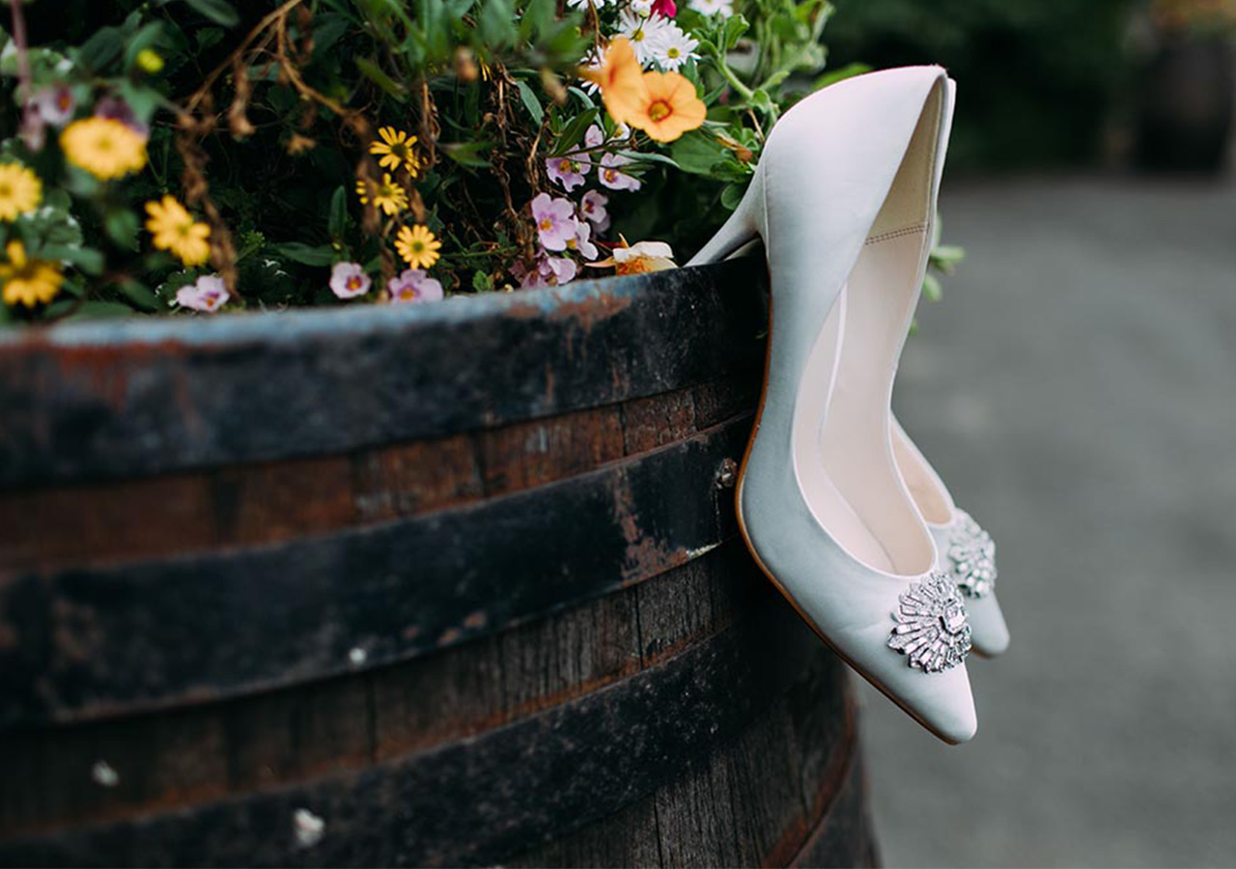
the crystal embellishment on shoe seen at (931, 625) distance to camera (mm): 585
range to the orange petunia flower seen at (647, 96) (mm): 570
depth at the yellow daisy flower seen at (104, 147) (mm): 495
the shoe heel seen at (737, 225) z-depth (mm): 602
